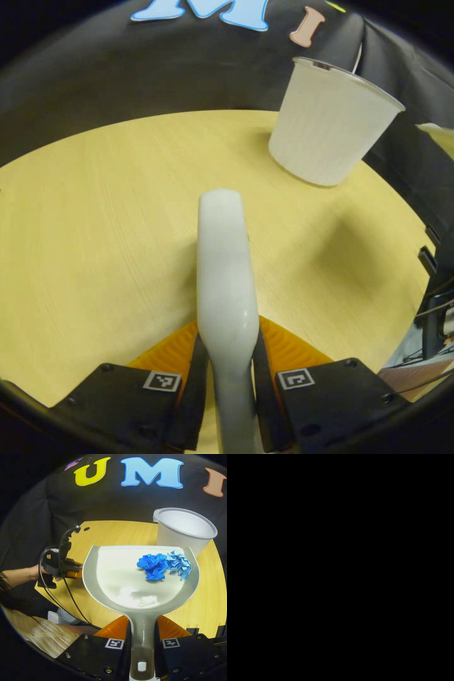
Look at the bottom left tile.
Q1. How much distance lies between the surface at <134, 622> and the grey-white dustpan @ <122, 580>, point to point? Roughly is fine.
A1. 0.09 m.

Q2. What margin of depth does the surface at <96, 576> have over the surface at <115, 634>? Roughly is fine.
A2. 0.10 m.

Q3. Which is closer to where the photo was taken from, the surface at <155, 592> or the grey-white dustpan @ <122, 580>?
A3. The surface at <155, 592>.

